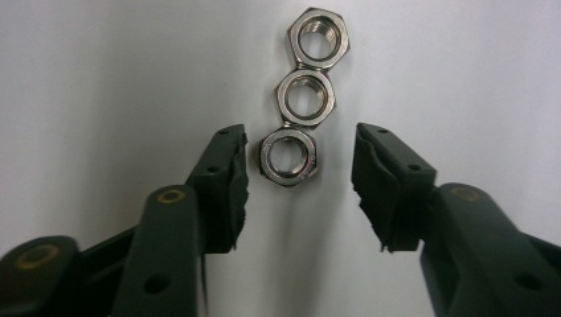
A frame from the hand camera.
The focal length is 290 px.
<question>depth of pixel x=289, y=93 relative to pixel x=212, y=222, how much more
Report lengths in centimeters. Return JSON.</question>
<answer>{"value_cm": 3.5}</answer>
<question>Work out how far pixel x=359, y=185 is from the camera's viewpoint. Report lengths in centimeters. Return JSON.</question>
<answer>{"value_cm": 9.8}</answer>
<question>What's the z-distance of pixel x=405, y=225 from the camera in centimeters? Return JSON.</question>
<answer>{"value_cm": 7.8}</answer>
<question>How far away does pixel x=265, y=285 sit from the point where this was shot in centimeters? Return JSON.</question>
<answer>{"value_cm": 12.6}</answer>
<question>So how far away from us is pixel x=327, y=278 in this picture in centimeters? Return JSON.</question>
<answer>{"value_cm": 12.7}</answer>
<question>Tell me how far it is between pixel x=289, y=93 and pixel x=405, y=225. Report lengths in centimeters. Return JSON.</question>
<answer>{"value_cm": 6.3}</answer>
